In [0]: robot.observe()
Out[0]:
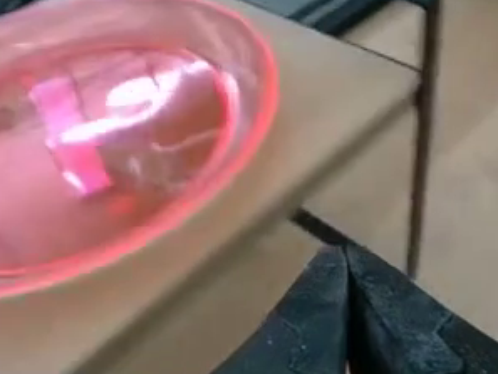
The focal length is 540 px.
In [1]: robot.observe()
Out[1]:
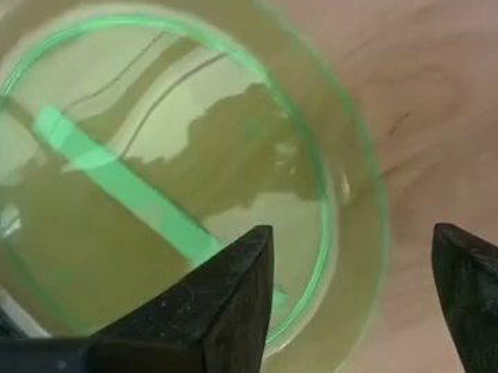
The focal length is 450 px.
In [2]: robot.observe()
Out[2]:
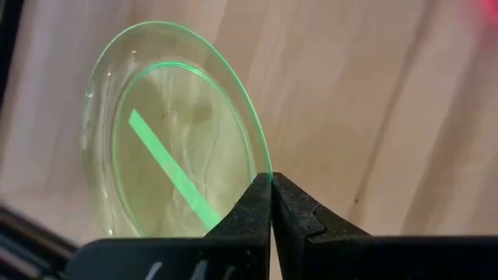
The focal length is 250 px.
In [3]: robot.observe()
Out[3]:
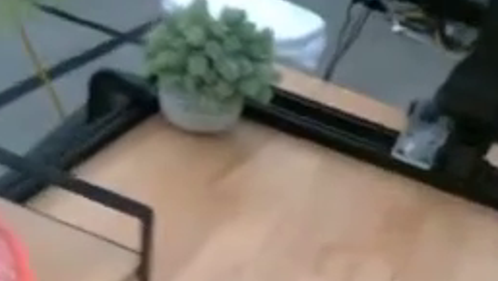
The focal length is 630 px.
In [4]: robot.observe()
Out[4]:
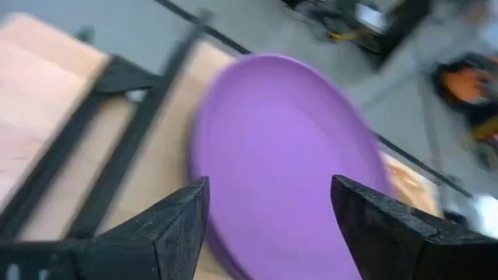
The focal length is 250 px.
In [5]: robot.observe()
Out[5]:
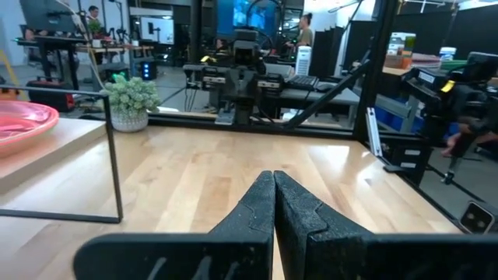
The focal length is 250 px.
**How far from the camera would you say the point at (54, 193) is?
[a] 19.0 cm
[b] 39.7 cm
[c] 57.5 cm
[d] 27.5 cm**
[b] 39.7 cm

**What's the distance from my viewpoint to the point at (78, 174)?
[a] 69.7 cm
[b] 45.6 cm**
[b] 45.6 cm

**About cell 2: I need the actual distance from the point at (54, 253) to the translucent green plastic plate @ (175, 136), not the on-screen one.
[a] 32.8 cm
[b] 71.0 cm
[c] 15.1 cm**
[a] 32.8 cm

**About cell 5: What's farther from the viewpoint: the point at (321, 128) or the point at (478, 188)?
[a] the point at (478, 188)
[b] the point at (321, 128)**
[a] the point at (478, 188)

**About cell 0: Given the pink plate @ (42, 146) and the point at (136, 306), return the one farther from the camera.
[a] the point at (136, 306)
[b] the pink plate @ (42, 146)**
[b] the pink plate @ (42, 146)

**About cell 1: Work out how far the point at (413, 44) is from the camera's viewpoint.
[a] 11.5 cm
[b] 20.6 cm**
[a] 11.5 cm

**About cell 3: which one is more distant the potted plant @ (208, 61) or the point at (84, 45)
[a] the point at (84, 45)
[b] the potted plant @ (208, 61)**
[a] the point at (84, 45)

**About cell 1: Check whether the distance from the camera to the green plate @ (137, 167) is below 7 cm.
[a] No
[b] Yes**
[a] No

